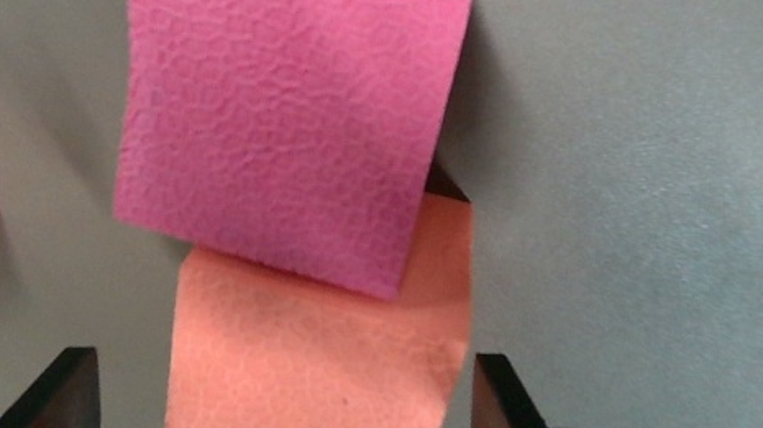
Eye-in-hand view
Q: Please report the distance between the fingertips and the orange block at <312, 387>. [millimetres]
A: It's 36 millimetres.
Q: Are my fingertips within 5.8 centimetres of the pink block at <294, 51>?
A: no
